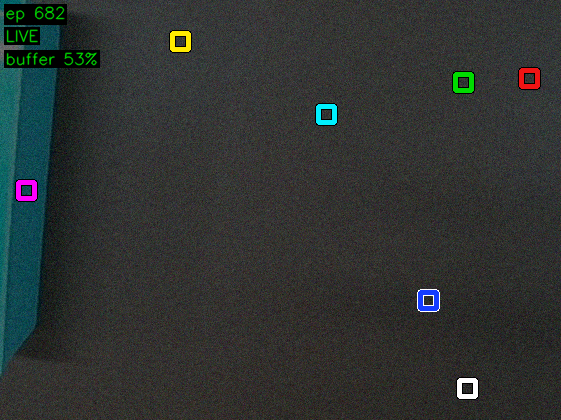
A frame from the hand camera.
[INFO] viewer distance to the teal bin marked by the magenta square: 20 inches
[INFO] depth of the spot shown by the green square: 22 inches
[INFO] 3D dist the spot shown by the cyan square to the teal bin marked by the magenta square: 11 inches
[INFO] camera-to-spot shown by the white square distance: 24 inches
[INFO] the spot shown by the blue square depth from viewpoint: 23 inches
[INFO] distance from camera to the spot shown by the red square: 22 inches
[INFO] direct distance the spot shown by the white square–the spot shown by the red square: 11 inches
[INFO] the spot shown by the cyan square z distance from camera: 22 inches
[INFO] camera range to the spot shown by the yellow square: 22 inches
